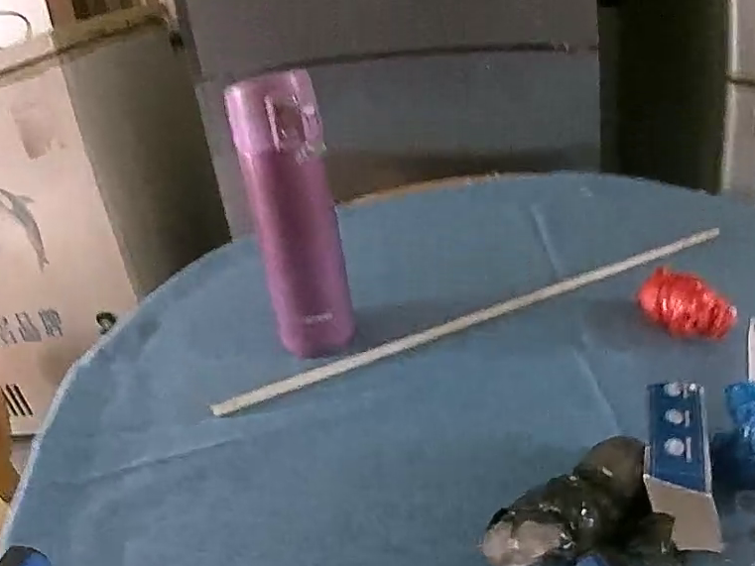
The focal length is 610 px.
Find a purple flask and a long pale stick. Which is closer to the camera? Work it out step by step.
Purple flask: pixel (292, 221), depth ≈ 42.6 cm
Long pale stick: pixel (459, 323), depth ≈ 50.2 cm
Comparison: 42.6 < 50.2
Closer to the camera: purple flask
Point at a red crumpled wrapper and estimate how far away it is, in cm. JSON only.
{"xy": [688, 302], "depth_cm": 41.9}
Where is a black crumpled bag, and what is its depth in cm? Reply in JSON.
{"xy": [577, 519], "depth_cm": 27.9}
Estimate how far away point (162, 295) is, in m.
0.63
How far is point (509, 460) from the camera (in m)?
0.37
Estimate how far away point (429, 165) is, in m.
0.84
